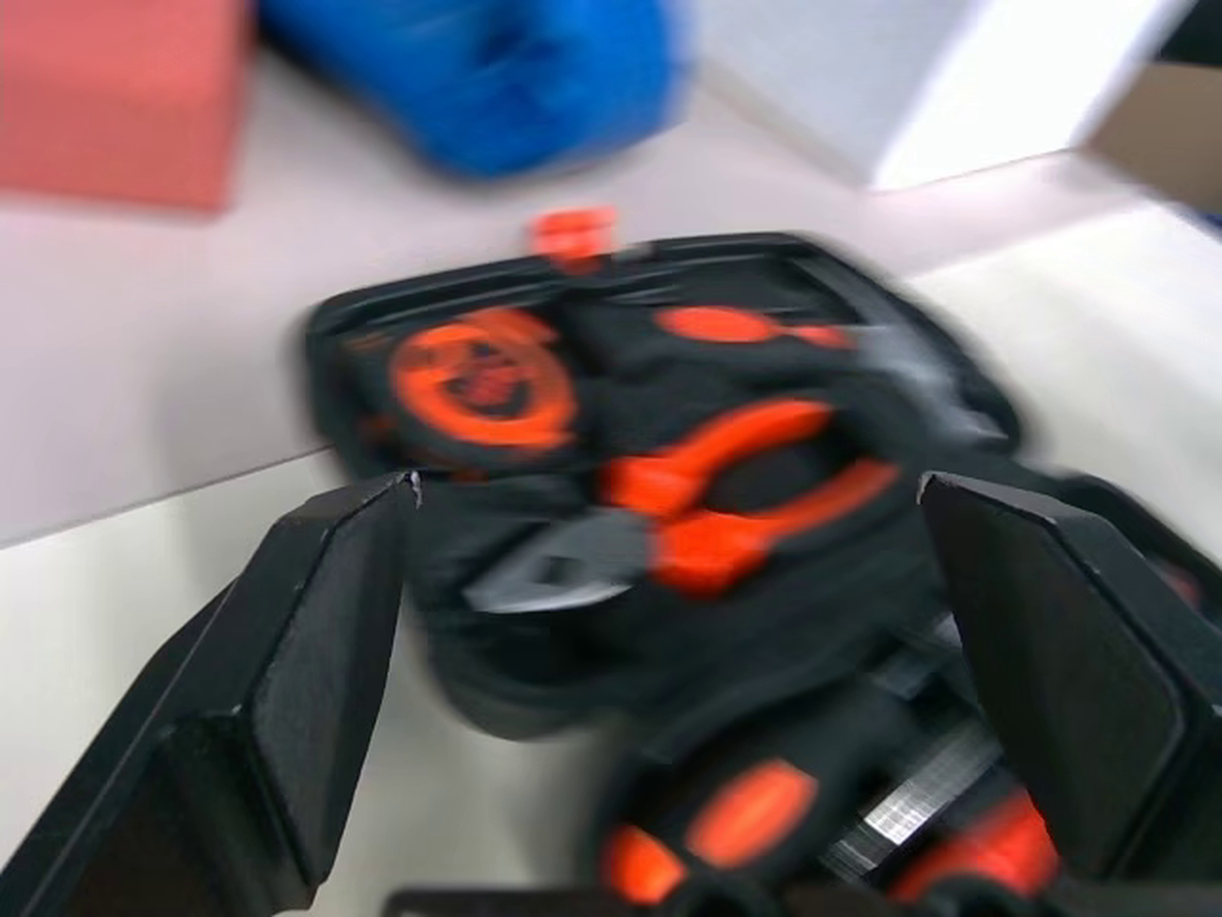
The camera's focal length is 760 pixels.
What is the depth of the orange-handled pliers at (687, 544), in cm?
20.4
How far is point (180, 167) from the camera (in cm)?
22.6
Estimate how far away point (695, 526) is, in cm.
19.2
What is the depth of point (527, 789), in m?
0.153
